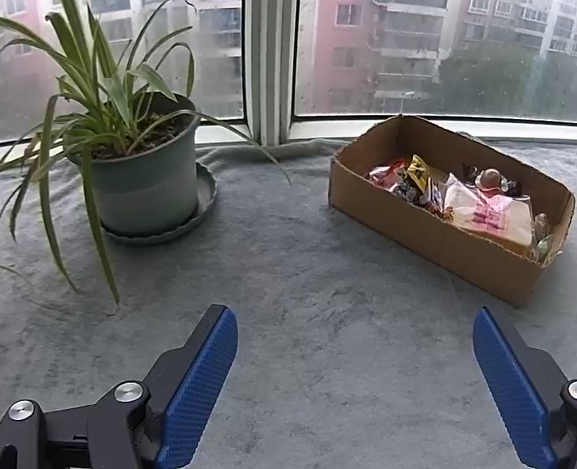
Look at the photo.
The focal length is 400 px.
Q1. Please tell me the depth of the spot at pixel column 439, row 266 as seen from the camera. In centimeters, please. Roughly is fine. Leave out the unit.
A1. 39

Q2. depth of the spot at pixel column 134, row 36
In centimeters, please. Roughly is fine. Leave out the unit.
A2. 47

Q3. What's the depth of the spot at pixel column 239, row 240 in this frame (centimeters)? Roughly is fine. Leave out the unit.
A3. 42

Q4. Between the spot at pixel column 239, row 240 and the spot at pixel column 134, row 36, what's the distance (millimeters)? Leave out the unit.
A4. 312

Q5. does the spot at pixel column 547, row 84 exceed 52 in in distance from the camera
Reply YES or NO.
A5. NO

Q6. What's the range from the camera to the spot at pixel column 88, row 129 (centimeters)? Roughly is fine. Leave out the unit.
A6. 34

